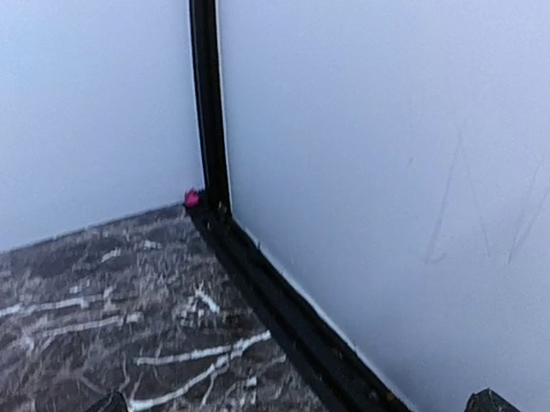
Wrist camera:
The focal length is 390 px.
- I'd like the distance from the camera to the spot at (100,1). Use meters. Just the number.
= 0.422
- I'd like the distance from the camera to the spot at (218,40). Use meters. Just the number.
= 0.488
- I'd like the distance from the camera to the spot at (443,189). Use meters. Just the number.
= 0.215
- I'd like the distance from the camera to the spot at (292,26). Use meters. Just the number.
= 0.322
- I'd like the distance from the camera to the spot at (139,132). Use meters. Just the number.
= 0.520
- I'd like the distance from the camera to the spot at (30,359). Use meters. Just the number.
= 0.288
